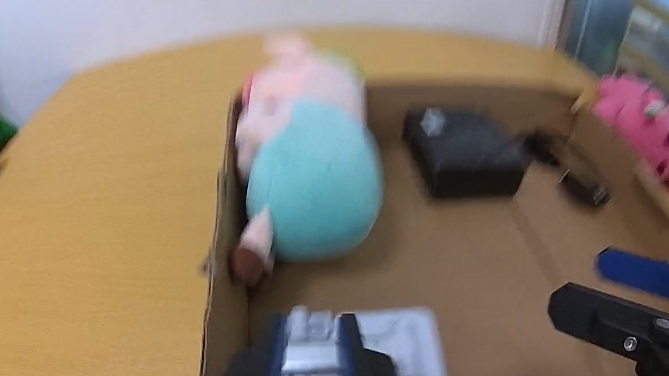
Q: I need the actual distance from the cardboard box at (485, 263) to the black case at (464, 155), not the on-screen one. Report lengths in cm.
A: 9.5 centimeters
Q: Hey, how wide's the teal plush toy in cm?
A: 9.4 centimeters
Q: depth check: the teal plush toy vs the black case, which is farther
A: the black case
